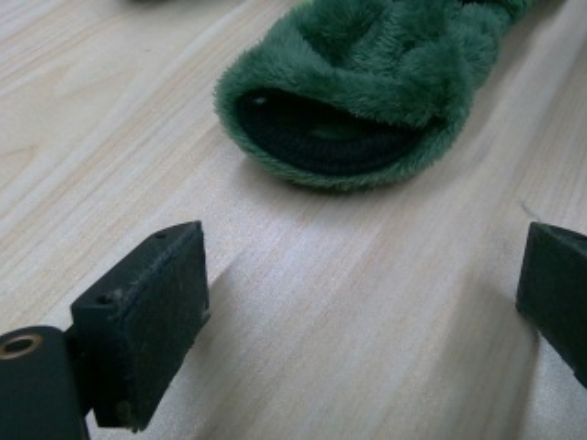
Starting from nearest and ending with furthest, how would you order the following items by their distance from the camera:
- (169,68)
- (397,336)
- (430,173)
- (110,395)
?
1. (110,395)
2. (397,336)
3. (430,173)
4. (169,68)

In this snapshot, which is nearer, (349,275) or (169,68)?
(349,275)

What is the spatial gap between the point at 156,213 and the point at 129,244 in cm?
1.1

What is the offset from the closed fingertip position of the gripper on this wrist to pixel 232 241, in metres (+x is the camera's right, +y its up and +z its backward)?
(-0.037, 0.002, -0.001)

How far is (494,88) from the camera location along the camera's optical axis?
5.22 inches

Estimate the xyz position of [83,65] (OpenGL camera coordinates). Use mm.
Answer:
(-76, 57, -152)

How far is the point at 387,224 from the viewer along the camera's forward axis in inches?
4.40

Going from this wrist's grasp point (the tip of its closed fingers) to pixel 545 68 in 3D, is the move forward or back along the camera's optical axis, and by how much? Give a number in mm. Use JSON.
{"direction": "forward", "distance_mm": 23}

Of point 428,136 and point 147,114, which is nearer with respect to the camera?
point 428,136

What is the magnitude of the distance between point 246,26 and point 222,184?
0.239 ft

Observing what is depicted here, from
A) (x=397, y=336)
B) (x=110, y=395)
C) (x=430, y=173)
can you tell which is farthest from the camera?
(x=430, y=173)

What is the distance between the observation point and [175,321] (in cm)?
7.5

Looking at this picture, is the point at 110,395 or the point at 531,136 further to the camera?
the point at 531,136

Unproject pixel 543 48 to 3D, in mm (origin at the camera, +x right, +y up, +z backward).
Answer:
(94, 64, -140)

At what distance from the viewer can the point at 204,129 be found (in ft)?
0.437

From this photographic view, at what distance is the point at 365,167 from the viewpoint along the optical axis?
0.109 meters

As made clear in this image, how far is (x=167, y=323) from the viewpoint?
0.072 metres

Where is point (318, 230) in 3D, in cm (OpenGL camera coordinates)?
(0.7, -0.3, -11.3)

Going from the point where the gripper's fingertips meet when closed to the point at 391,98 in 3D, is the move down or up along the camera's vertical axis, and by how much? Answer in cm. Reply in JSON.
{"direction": "up", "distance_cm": 3.8}

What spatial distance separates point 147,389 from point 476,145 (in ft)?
0.365

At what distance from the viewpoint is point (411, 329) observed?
0.098 m

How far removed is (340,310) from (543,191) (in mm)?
71

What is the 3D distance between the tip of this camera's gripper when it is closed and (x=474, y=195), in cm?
3.7

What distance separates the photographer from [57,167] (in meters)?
0.130

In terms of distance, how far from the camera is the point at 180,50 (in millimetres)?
152

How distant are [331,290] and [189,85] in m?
0.089

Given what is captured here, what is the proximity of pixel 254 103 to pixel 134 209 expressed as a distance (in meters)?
0.047
